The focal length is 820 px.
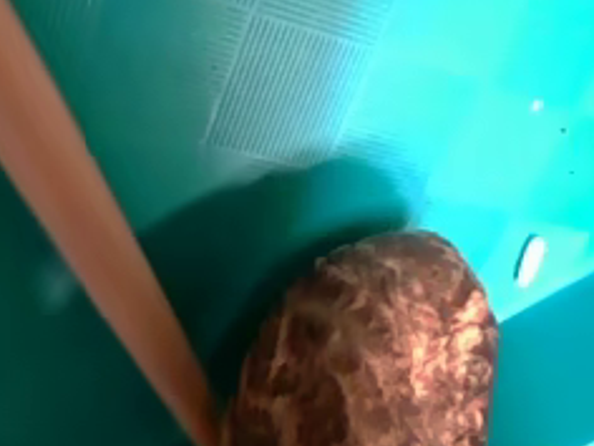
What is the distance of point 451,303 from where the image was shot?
7.5 cm

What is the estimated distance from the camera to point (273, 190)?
7.7 cm

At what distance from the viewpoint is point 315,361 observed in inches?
2.84

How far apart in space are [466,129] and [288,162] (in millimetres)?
18

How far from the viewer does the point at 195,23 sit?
0.065 metres

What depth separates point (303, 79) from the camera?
7.2 cm

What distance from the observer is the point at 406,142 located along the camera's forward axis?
0.079 metres

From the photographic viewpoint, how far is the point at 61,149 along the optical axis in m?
0.066

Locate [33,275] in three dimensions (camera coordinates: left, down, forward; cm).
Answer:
(2.4, 0.5, 7.3)

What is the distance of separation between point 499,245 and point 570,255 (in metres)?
0.010

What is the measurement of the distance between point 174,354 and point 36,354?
1.4 cm

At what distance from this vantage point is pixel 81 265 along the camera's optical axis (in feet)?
0.238

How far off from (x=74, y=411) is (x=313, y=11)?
0.047m

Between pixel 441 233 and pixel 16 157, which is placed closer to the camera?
pixel 16 157

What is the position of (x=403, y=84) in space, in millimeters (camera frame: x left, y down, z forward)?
(-9, -12, 75)

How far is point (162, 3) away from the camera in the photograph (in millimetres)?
64

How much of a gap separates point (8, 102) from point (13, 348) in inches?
1.01

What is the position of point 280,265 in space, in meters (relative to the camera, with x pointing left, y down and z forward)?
(0.002, 0.004, 0.082)
